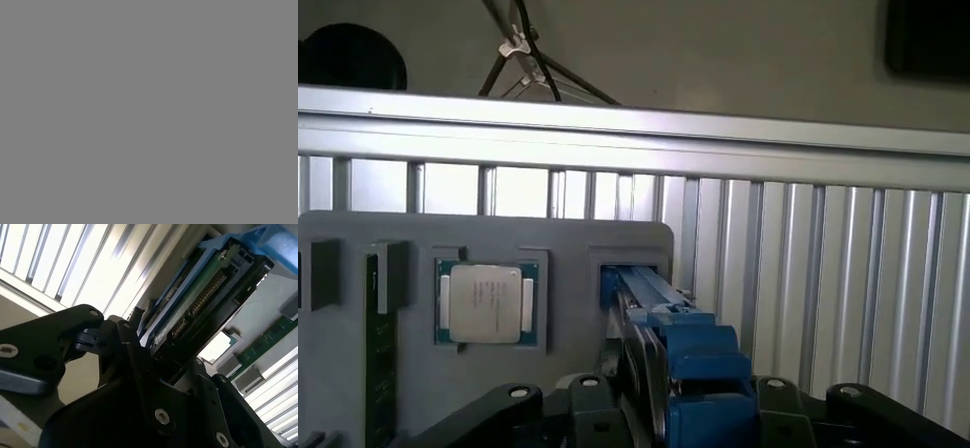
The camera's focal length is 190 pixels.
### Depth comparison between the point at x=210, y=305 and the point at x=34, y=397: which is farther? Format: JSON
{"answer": "point at x=210, y=305"}

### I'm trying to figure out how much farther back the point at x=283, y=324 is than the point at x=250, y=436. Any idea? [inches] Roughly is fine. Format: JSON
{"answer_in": 5}

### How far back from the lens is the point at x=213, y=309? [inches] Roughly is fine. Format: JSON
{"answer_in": 4}

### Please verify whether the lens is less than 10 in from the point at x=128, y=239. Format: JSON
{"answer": true}

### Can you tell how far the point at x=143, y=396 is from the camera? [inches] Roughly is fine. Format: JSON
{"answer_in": 3}

